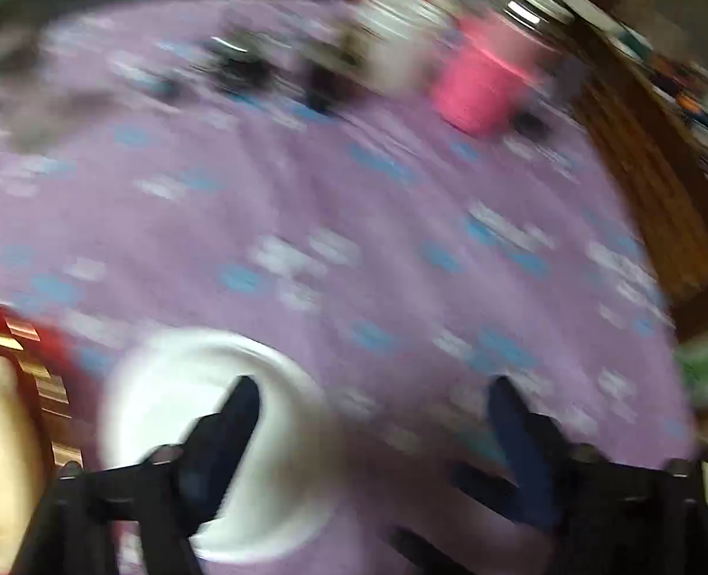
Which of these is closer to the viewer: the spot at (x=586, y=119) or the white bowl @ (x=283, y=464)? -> the white bowl @ (x=283, y=464)
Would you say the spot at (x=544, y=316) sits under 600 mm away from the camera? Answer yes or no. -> yes
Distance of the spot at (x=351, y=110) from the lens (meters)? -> 0.338 m
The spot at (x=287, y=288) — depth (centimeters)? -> 24.9 cm
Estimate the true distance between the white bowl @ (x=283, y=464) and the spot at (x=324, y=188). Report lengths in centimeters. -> 21.2 cm
